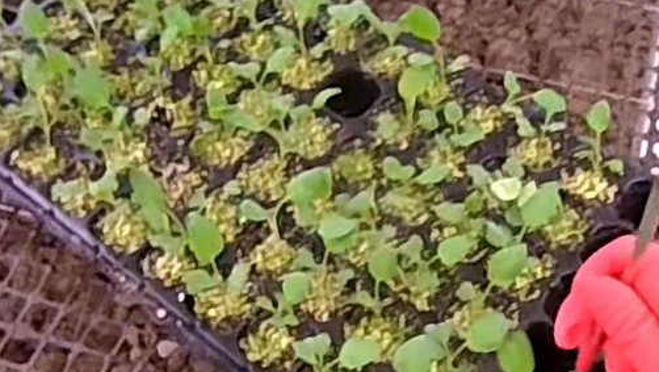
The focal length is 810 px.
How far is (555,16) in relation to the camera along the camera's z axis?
1.14 meters

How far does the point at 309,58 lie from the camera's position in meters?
0.58

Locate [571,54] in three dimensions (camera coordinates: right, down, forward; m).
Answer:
(0.332, -0.179, 1.104)

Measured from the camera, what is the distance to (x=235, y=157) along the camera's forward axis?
553 millimetres

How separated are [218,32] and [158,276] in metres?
0.20

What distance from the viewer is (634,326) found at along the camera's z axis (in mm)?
330

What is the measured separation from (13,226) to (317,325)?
234 mm

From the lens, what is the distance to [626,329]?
13.06 inches

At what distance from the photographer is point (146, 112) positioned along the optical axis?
1.862 ft

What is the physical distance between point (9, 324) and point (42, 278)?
36 mm

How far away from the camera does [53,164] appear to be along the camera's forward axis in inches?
21.77

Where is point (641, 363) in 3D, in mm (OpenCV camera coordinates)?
(129, 73, 328)

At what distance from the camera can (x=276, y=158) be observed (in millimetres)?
548

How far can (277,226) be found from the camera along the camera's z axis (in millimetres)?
511

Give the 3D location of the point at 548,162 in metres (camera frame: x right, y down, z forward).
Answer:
(0.146, -0.015, 0.534)

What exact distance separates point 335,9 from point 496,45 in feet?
2.06
